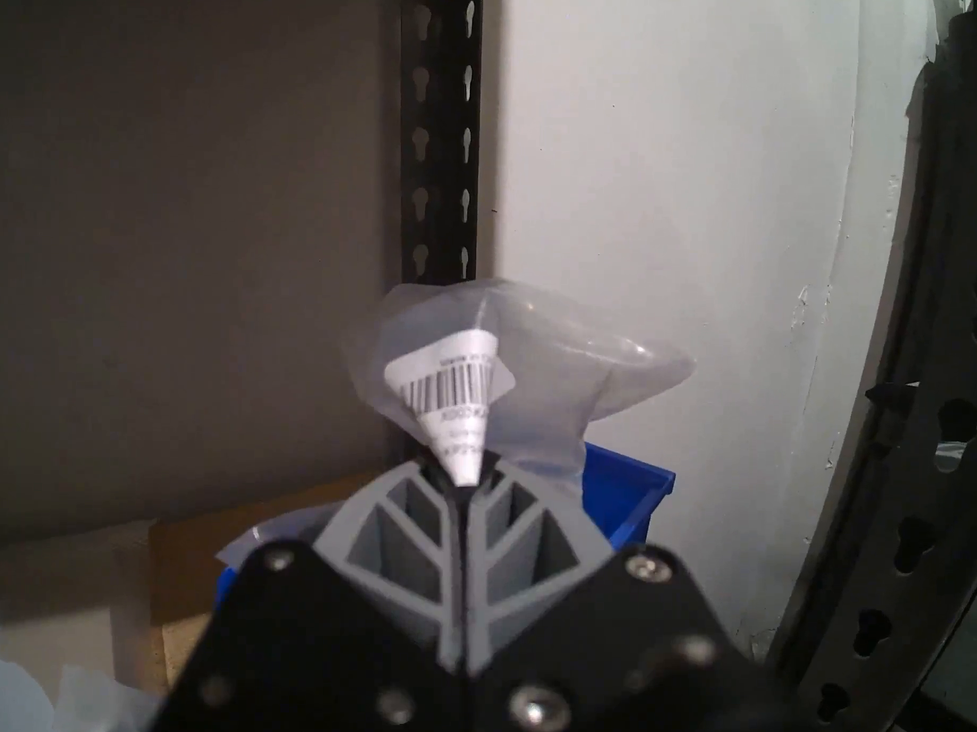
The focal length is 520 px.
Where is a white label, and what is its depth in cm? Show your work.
Location: (446, 381)
Edges: (424, 429), (509, 373)
Apparent span = sqrt((509 - 424)**2 + (429 - 373)**2) = 102 px
Real span ~ 2.5 cm
Distance = focal length * real span / apparent span = 520 * 2.5 / 102 = 12.7 cm
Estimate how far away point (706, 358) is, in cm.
59.7
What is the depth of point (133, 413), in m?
0.296
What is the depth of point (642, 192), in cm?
47.2
